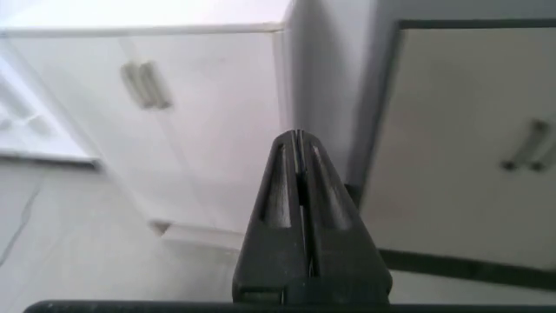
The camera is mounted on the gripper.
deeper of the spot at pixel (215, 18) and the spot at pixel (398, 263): the spot at pixel (398, 263)
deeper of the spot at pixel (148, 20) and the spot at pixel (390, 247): the spot at pixel (390, 247)
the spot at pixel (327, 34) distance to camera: 73.4 cm
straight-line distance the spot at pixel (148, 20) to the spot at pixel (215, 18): 12.2 cm
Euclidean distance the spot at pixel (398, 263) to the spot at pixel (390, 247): 6.1 cm
